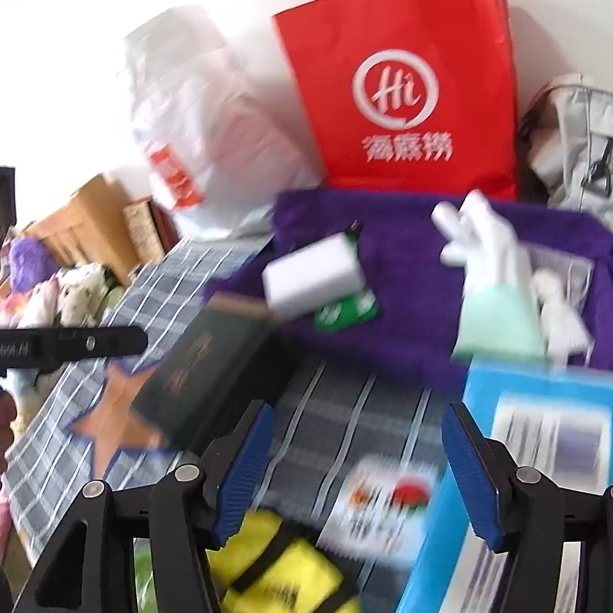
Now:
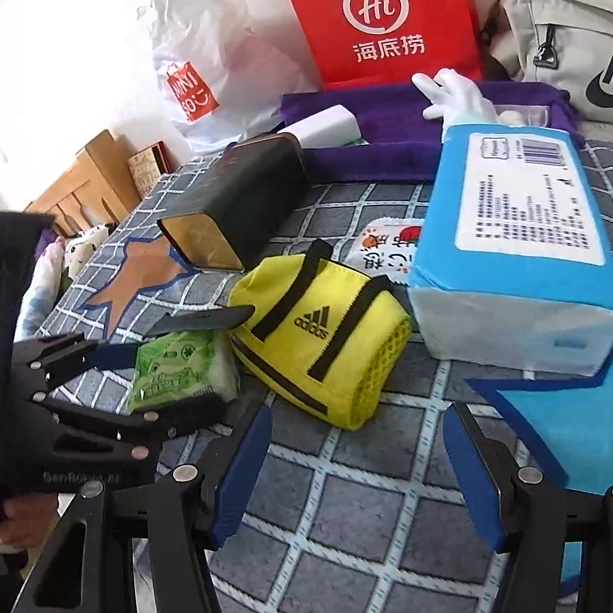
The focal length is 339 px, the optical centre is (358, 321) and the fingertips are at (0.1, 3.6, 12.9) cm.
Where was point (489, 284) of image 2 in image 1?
out of view
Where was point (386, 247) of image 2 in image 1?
[376, 512]
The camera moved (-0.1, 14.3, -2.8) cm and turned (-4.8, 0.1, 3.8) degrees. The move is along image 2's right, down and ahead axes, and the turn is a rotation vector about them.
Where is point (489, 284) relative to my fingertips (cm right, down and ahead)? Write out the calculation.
Same point in image 1: out of view, so can't triangulate
Depth by eye ≈ 11.8 cm
Right of the camera ≈ 4.9 cm
Down from the camera ≈ -1.4 cm
From the fingertips = (right, down, depth) − fingertips = (4.9, -1.4, 11.8) − (0.1, 3.6, 12.9) = (4.8, -5.0, -1.1) cm
Between the fingers? no
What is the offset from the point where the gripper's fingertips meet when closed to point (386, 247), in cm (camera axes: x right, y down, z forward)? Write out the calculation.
Same point in image 1: (376, 512)
Lens distortion: too large to triangulate
Depth by eye ≈ 21.4 cm
Right of the camera = (x − centre x) × depth / focal length = (386 − 358) × 21.4 / 339 = 1.8 cm
Down from the camera = (y − centre y) × depth / focal length = (247 − 321) × 21.4 / 339 = -4.7 cm
From the fingertips = (right, down, depth) − fingertips = (1.8, -4.7, 21.4) − (0.1, 3.6, 12.9) = (1.7, -8.3, 8.5) cm
Between the fingers? no
